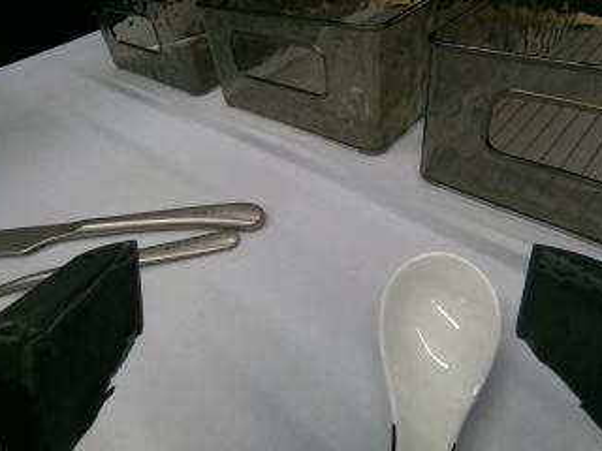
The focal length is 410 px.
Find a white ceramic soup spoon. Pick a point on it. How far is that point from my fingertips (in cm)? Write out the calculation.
Where the fingertips would meet: at (319, 249), depth ≈ 11.2 cm
White ceramic soup spoon: at (437, 342), depth ≈ 14.6 cm
Ahead = object depth - fingertip depth = 14.6 - 11.2 = 3.4 cm
Right of the fingertips ≈ 4.5 cm
Down from the fingertips ≈ 3.5 cm
Straight-line distance = sqrt(ahead^2 + right^2 + down^2) = sqrt(3.4^2 + 4.5^2 + 3.5^2) = 6.6 cm
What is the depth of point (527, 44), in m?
0.279
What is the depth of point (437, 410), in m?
0.129
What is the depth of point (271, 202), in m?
0.234
